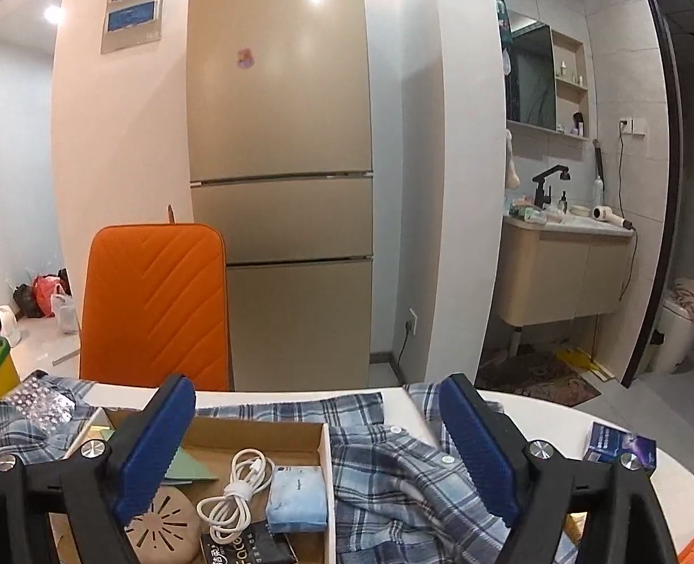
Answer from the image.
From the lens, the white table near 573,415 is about 34.8 cm away.
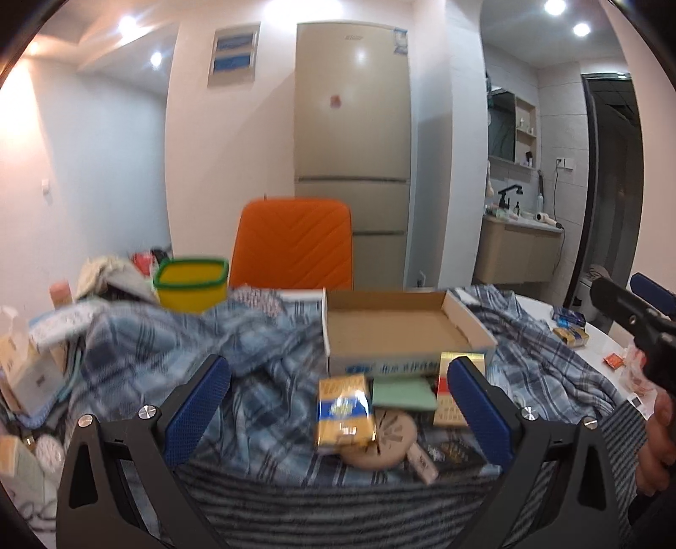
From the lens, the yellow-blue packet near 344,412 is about 22.5 cm away.
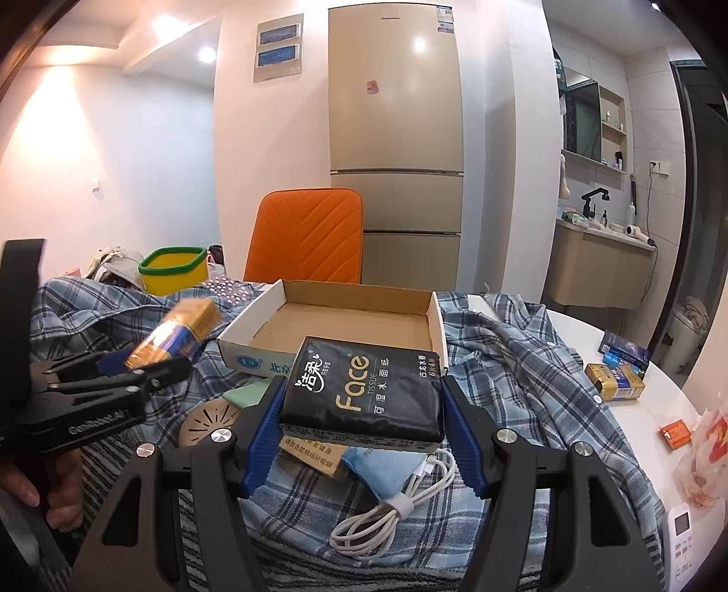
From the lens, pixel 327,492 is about 17.4 cm away.
